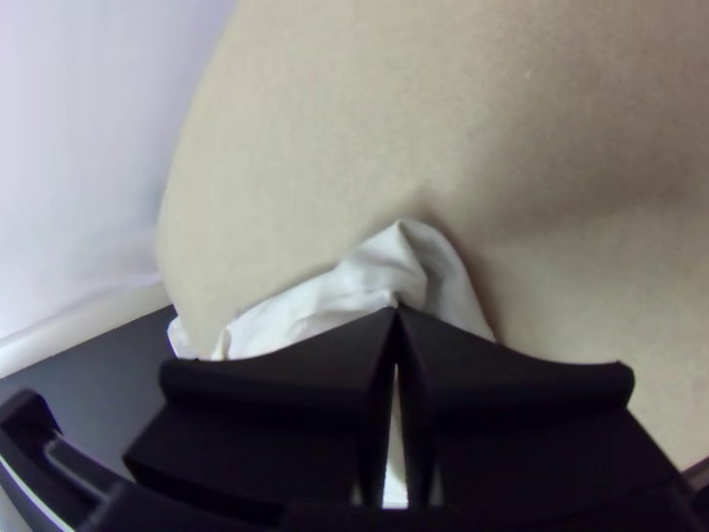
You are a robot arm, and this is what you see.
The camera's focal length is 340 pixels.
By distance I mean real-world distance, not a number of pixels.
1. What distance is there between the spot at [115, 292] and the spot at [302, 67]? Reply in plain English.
The actual distance between the spot at [115, 292] and the spot at [302, 67] is close to 0.97 m.
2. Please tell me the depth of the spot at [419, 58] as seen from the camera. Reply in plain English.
From where the picture was taken, the spot at [419, 58] is about 0.10 m away.
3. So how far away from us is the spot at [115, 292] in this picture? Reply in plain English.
The distance from the camera to the spot at [115, 292] is 0.81 m.
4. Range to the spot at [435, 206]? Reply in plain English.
The spot at [435, 206] is at a depth of 0.12 m.
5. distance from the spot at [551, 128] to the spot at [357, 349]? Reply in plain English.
Measured in 3D, the distance from the spot at [551, 128] to the spot at [357, 349] is 0.08 m.
